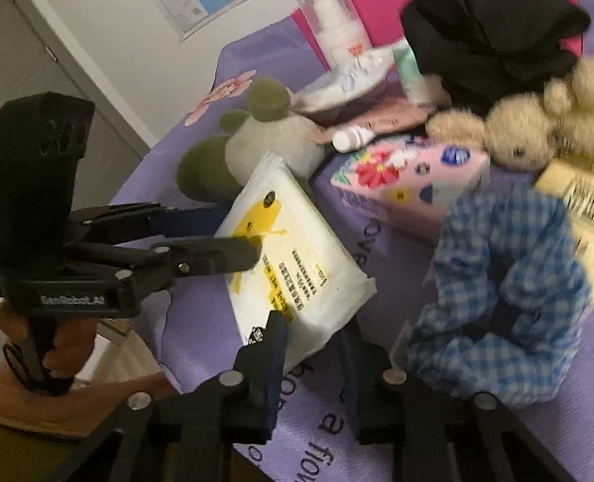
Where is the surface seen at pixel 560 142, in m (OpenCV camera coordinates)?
(0.124, -0.048, 0.097)

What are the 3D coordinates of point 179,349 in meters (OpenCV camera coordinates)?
(-0.078, 0.071, 0.181)

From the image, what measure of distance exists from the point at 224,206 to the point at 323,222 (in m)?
0.129

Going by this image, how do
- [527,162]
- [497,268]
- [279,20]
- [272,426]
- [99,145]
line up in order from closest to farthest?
[272,426]
[497,268]
[527,162]
[279,20]
[99,145]

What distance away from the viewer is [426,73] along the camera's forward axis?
0.394 ft

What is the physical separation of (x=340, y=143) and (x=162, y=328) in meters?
0.176

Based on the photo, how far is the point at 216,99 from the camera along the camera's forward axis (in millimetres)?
501

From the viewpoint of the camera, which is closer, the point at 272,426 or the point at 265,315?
the point at 272,426

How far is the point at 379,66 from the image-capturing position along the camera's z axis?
0.540 ft

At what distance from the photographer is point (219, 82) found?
0.605 meters

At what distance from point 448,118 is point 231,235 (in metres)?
0.145

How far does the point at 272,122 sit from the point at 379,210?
0.301ft

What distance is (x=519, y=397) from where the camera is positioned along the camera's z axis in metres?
0.066

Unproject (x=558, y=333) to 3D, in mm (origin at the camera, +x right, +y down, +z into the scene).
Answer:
(86, 31, 68)

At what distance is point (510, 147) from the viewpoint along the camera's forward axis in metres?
0.115

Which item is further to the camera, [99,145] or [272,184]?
[99,145]

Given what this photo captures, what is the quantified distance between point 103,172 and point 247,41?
104.4cm

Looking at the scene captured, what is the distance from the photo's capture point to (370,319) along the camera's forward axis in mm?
136

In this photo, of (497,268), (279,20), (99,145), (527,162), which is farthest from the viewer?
(99,145)

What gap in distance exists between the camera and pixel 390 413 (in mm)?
65

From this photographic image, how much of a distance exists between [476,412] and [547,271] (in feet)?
0.163

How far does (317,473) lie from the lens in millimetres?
100

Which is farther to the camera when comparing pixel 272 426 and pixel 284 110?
pixel 284 110
